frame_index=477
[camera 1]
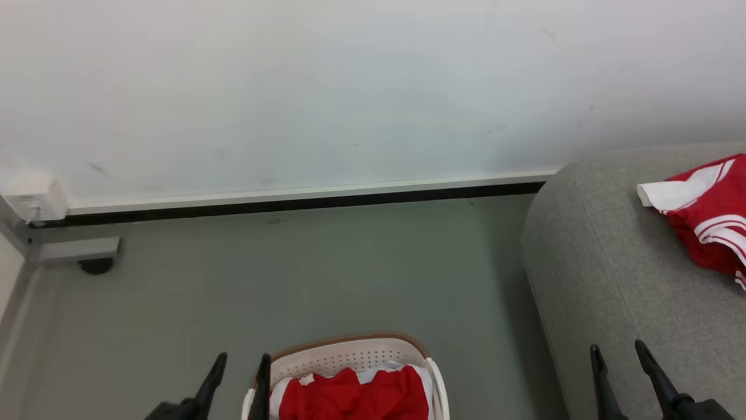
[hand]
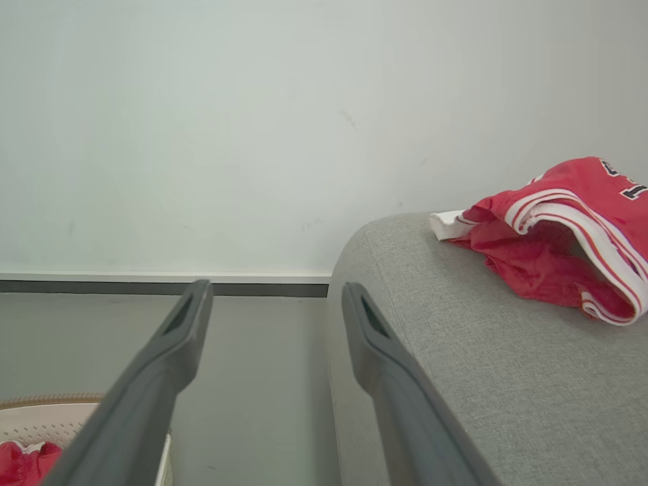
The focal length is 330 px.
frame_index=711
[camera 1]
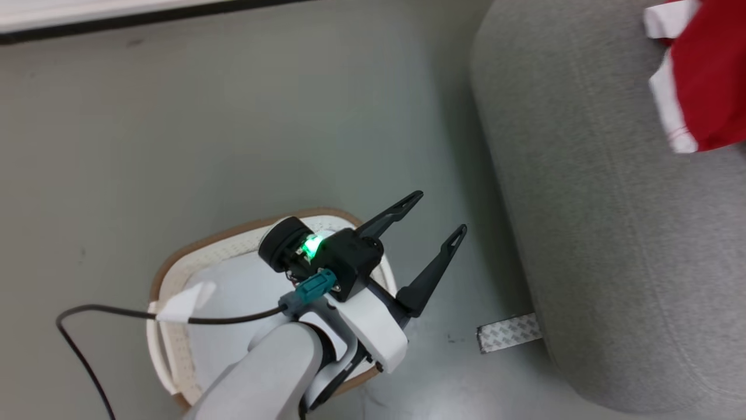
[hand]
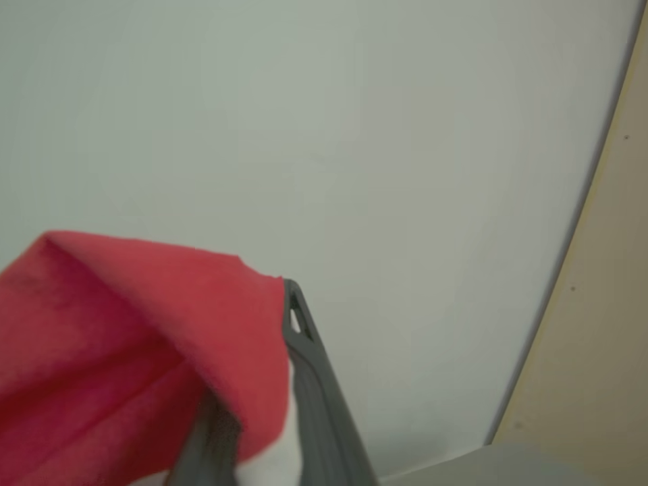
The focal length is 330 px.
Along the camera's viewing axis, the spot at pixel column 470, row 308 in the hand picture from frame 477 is 30.6 centimetres out.
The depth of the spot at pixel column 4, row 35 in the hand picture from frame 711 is 30.0 centimetres.
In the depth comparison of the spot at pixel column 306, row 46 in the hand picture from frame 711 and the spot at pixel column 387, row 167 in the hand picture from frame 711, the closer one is the spot at pixel column 306, row 46 in the hand picture from frame 711.
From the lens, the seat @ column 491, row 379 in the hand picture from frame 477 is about 24.4 centimetres away.
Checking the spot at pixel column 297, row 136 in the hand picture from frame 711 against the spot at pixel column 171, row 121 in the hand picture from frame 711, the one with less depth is the spot at pixel column 171, row 121 in the hand picture from frame 711.
